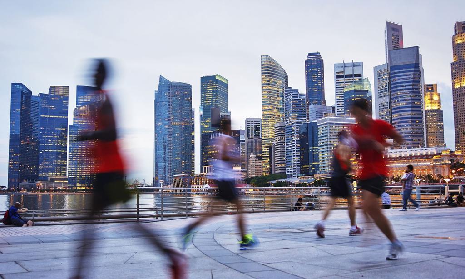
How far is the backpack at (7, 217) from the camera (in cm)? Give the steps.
Endpoints: (6, 210), (9, 224)
Real size ≈ 36.9 cm
Apparent size = sqrt((9 - 6)^2 + (224 - 210)^2) = 14 px
Focal length ≈ 390 px
Distance = focal length * real size / apparent size = 390 * 36.9 / 14 = 1027.9 cm
